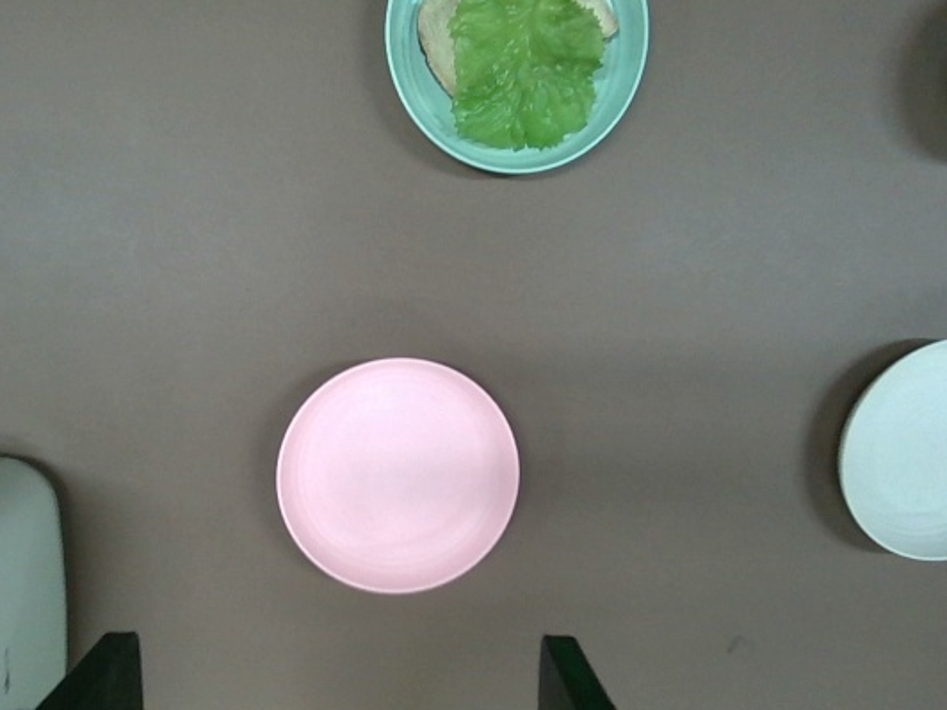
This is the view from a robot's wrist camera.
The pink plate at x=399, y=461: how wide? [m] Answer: 0.20
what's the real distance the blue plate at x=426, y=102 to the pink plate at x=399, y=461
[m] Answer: 0.28
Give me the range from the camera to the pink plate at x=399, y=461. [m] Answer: 0.58
